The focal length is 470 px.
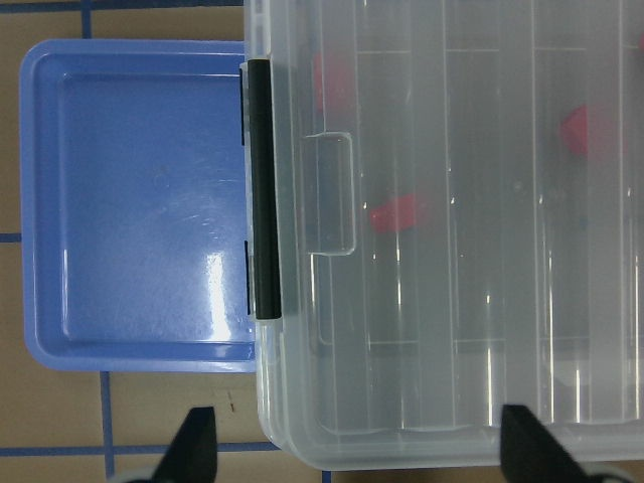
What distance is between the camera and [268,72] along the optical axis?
12.35 inches

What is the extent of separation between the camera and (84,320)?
19.63 inches

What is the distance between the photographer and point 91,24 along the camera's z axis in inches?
19.02

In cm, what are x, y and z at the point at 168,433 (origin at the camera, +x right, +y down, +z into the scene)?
(-17.2, 21.0, 50.8)

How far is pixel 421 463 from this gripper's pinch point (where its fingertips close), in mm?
188

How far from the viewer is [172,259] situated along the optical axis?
495 millimetres

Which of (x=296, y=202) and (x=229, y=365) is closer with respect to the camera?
(x=296, y=202)

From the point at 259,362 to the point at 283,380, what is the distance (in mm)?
21

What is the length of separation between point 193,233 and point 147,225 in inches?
1.95

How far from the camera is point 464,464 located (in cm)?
31.6

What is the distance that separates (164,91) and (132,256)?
0.580ft

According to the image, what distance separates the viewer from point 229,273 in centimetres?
49.6

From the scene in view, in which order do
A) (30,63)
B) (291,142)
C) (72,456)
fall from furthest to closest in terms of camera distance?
1. (72,456)
2. (30,63)
3. (291,142)

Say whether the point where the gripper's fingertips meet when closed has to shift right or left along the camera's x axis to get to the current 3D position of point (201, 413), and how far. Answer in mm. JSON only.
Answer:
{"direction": "left", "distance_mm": 49}

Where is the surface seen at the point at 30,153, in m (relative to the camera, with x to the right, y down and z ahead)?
(-0.299, -0.089, 0.469)

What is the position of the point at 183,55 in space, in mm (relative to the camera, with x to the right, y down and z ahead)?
(-143, -186, 466)

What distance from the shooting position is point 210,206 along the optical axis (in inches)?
19.39

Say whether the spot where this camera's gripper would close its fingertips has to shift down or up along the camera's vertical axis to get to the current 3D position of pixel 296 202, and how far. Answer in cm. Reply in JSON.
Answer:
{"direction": "up", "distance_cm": 8.5}

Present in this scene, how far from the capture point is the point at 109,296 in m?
0.50

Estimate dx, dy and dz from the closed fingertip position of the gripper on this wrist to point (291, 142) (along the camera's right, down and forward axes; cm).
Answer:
(-3.6, -12.6, 15.8)

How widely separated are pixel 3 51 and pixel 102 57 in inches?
4.49

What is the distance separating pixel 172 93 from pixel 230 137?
0.08 metres

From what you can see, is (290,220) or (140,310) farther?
(140,310)

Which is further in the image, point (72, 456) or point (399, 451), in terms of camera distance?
point (72, 456)

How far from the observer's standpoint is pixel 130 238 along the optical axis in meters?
0.49

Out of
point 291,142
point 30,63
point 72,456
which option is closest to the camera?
point 291,142

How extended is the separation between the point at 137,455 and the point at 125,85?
0.40m
